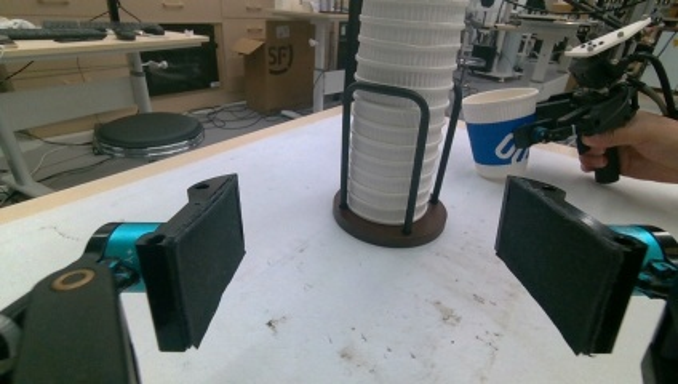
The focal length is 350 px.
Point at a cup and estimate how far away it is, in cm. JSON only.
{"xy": [498, 109], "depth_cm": 37.8}
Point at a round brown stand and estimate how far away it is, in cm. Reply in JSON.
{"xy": [382, 236], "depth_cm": 29.1}
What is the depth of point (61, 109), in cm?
150.5
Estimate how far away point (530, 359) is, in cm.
20.7
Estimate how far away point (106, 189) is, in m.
0.35
